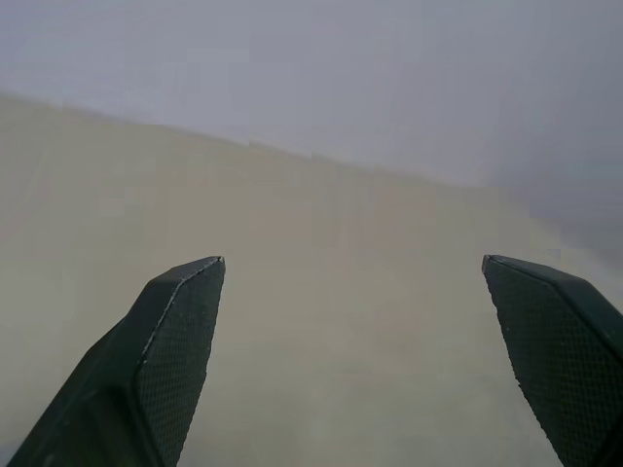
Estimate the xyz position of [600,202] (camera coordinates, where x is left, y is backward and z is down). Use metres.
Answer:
(-0.702, -0.925, -0.093)

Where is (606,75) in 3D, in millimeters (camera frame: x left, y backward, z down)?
(-658, -843, -371)

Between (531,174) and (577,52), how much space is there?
0.911ft

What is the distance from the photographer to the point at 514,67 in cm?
82.8

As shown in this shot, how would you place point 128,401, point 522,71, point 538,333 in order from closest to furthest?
point 128,401 → point 538,333 → point 522,71

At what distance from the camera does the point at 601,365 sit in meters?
0.062

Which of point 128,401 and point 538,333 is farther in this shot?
point 538,333

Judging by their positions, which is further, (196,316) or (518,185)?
(518,185)

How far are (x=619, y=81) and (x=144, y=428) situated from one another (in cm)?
113.2

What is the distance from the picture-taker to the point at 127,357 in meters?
0.060

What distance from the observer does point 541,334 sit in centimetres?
7.8

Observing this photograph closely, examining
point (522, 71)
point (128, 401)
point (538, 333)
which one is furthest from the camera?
point (522, 71)

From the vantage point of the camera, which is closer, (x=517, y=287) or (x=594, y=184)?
(x=517, y=287)

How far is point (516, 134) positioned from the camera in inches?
33.84

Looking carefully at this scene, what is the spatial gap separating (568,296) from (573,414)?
0.069ft

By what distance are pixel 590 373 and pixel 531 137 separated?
955 millimetres

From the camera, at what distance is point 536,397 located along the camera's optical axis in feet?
0.264

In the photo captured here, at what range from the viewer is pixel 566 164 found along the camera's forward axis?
0.887 m

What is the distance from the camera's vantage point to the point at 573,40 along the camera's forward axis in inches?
32.43

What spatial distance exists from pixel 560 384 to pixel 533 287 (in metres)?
0.019

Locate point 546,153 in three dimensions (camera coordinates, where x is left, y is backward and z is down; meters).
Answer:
(-0.541, -0.876, -0.202)

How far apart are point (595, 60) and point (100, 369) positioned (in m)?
1.100

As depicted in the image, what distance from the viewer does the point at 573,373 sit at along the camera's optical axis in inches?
2.67
